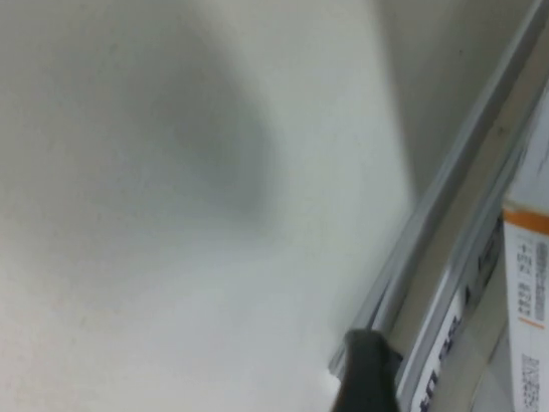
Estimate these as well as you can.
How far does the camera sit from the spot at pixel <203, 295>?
14.1 centimeters.
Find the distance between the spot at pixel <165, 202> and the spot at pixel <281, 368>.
8.2 centimeters.
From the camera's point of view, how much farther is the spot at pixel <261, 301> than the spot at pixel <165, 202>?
4.0 centimeters.
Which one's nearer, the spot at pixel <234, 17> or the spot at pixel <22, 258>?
The spot at pixel <22, 258>.
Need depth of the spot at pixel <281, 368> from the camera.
18.3 centimeters.
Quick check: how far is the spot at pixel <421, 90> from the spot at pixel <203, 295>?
10.5 centimeters.
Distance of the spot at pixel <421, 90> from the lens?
19.9 centimeters.
